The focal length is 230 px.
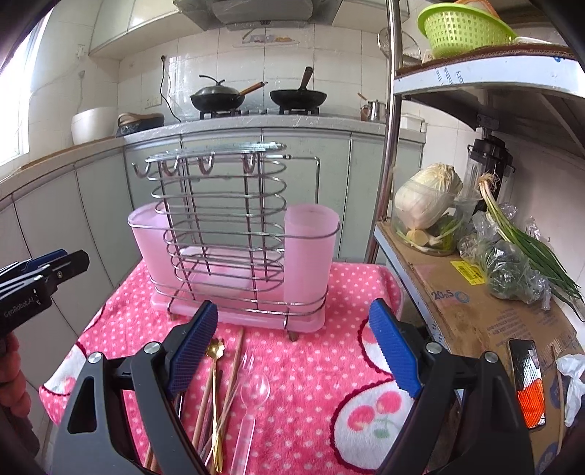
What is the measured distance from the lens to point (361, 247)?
1200 mm

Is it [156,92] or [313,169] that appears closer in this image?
[313,169]

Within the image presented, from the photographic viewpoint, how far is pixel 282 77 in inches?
48.13

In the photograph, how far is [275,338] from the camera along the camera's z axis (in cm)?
29.3

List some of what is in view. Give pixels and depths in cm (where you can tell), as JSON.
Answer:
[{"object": "clear plastic spoon", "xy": [253, 393]}, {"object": "gold spoon", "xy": [215, 350], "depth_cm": 25.4}, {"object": "wire utensil rack", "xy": [227, 234]}, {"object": "green basket", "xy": [460, 26]}, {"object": "pink dotted cloth", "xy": [314, 365], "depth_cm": 25.4}]

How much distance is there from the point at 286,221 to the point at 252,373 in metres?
0.19

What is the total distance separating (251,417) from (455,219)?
527 millimetres

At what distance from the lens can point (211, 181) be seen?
3.320 ft

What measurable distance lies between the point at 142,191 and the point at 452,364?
4.412 feet

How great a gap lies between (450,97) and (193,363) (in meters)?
0.68

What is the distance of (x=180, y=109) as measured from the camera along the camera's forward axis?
1.29m

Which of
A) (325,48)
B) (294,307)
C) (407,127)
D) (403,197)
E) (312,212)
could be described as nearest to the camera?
(312,212)

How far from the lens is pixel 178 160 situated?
0.19 metres

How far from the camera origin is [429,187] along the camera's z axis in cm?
41.1

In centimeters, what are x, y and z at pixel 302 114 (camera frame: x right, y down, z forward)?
(5.0, -70.3, 111.3)

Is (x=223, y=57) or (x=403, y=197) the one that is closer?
(x=403, y=197)

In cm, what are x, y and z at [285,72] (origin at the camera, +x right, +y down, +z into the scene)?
(-5.5, -112.8, 120.4)

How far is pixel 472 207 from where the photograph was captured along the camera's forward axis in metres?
0.38
